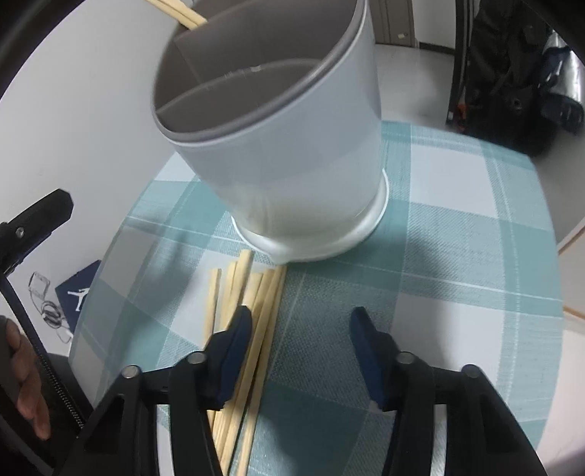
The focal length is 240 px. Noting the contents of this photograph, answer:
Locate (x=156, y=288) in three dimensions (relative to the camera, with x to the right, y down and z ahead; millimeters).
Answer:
(-118, 42, 177)

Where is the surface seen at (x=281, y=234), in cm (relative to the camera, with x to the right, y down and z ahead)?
(-0.6, -0.2, 13.1)

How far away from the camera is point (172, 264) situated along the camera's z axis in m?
0.185

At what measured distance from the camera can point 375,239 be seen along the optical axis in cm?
14.9

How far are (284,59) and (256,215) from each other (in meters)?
0.084

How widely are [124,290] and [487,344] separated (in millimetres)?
296

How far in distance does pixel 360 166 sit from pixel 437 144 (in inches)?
5.70

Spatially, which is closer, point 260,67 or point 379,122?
point 260,67

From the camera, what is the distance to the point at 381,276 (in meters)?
0.135

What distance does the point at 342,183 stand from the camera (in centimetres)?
10.1

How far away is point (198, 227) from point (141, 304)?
0.289 ft

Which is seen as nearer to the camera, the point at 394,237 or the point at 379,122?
the point at 379,122

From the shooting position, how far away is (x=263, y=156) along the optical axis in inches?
3.11

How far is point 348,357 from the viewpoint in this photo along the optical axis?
0.116 metres

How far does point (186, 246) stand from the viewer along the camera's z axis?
0.628 ft

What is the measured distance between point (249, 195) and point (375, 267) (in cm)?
8.8

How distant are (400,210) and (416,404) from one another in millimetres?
133

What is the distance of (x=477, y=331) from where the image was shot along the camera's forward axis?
0.098 meters

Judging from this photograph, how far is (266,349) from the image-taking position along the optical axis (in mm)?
129

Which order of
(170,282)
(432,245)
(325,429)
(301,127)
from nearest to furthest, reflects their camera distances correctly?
(301,127), (325,429), (432,245), (170,282)

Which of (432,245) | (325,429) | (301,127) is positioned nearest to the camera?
(301,127)

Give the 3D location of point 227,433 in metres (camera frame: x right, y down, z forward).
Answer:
(-0.041, 0.116, 0.101)

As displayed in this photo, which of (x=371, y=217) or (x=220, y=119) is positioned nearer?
(x=220, y=119)
